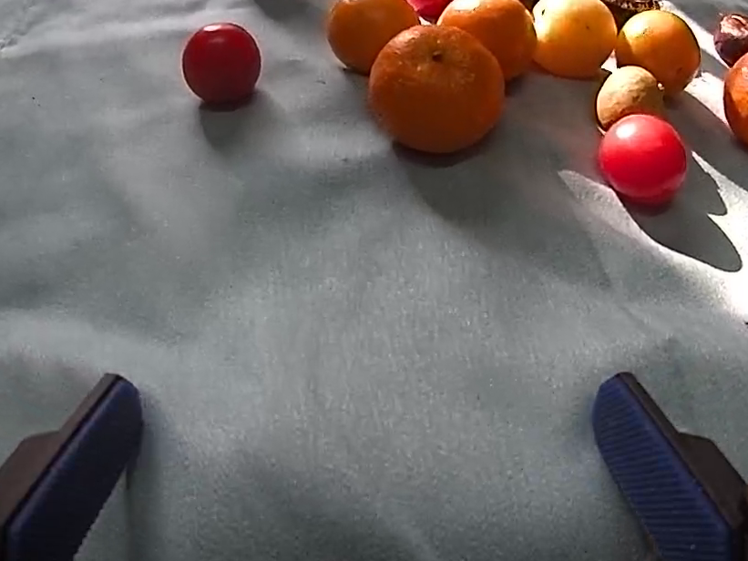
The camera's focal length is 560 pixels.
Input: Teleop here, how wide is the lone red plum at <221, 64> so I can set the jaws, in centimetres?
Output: 3.0 centimetres wide.
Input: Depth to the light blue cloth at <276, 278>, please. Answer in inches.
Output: That's 6.1 inches.
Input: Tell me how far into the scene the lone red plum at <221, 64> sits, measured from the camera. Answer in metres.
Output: 0.193 metres from the camera.
